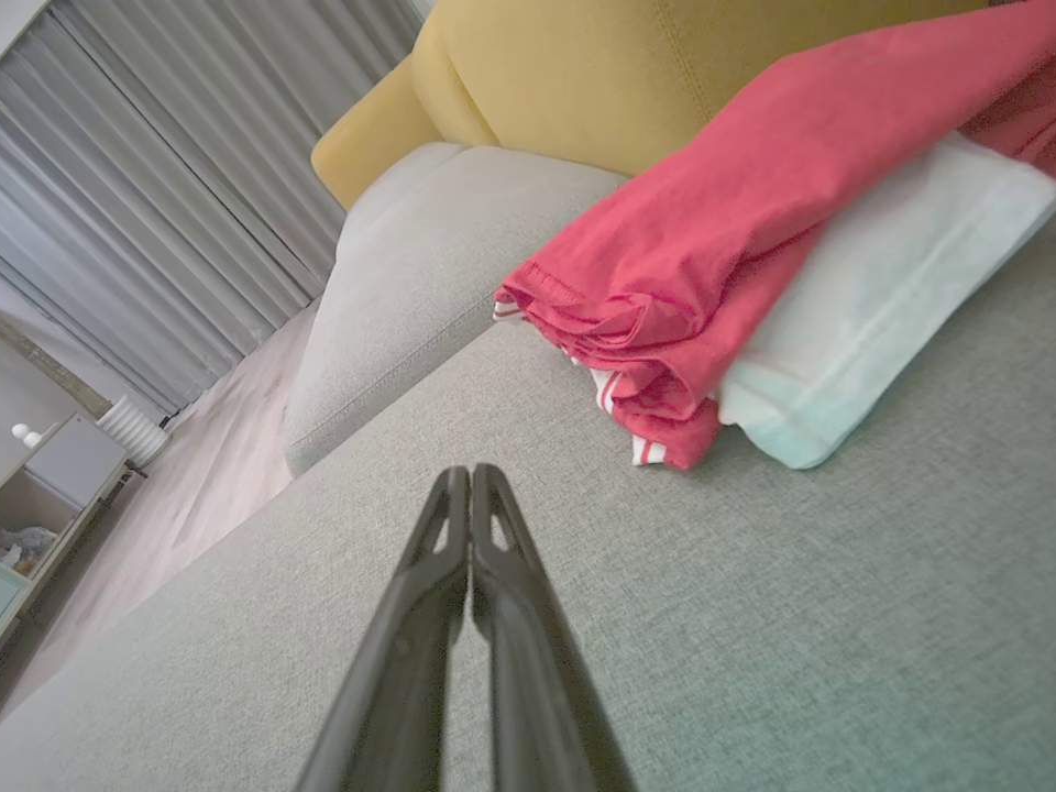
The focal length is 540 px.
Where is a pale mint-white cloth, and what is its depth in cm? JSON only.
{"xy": [859, 319], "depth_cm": 17.5}
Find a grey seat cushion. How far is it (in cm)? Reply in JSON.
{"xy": [244, 624], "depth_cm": 31.0}
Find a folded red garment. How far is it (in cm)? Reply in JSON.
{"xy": [749, 209], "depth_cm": 18.8}
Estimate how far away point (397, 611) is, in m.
0.072
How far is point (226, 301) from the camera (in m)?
3.570
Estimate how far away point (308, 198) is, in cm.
334.1
